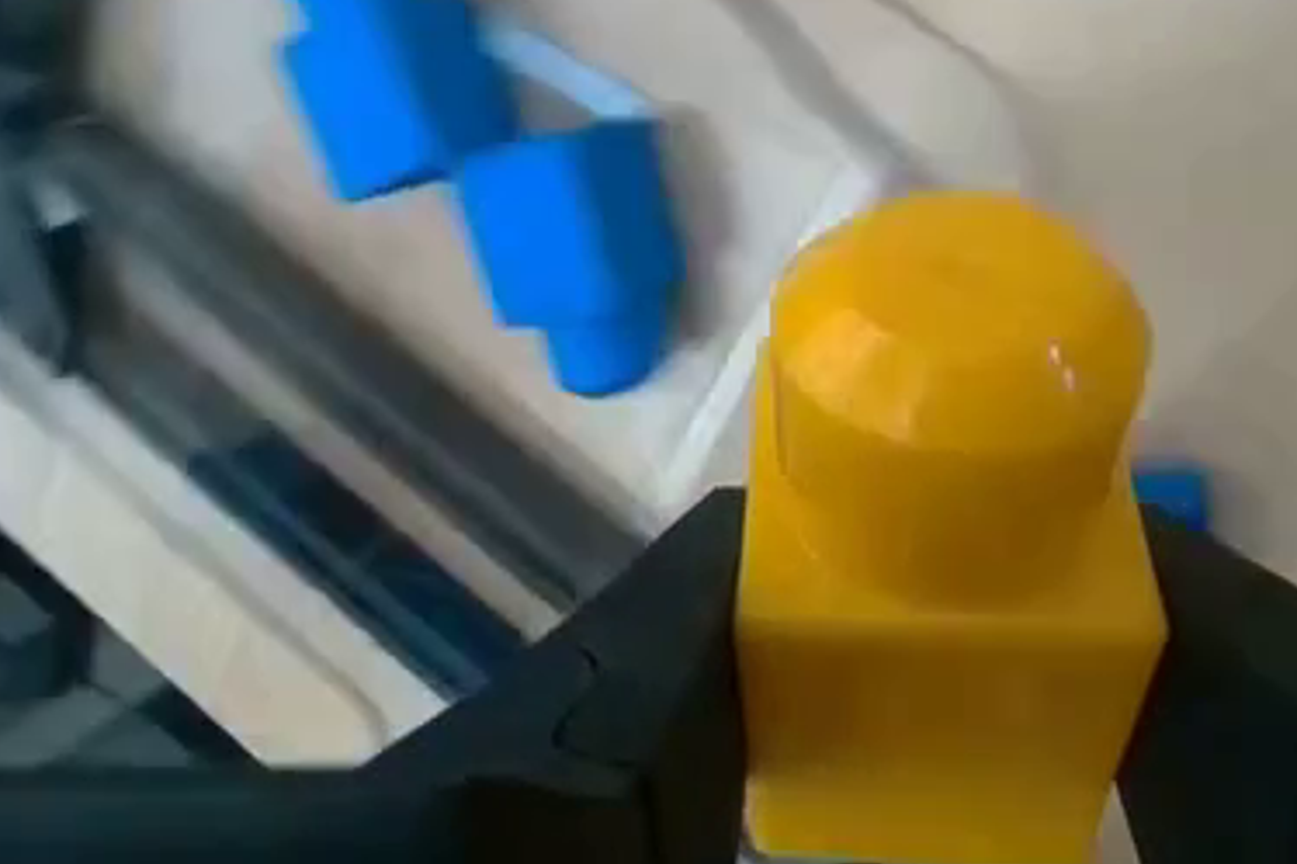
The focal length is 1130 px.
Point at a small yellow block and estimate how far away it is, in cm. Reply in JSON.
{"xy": [945, 560], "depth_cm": 7.7}
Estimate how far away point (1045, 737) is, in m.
0.087
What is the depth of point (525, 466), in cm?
29.3
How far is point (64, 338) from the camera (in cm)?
33.4
